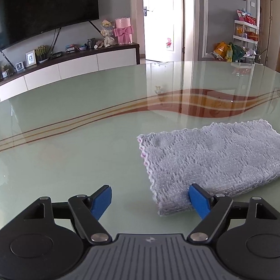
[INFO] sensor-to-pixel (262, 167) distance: 15.4 cm
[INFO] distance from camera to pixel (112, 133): 24.6 cm
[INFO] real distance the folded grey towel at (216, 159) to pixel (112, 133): 14.7 cm
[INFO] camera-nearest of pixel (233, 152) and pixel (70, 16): pixel (233, 152)
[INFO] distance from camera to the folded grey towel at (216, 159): 17.3 cm
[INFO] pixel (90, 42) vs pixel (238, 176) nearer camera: pixel (238, 176)
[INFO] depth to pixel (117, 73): 49.4 cm
